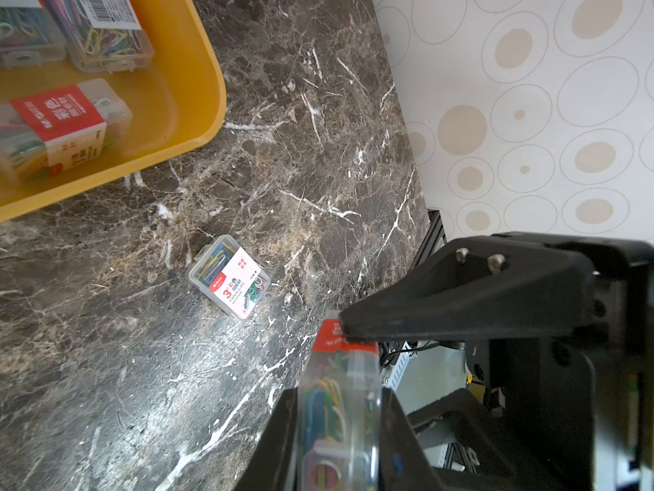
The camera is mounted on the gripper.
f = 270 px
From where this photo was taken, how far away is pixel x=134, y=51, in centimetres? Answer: 21.1 cm
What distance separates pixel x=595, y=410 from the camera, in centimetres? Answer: 8.6 cm
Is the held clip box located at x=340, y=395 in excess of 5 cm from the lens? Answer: yes
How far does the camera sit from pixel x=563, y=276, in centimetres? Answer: 8.2 cm
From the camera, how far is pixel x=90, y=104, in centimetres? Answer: 16.7 cm
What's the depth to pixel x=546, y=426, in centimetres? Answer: 10.7 cm
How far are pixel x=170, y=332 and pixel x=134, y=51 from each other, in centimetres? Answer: 21.1 cm
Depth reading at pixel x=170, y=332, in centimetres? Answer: 24.5 cm
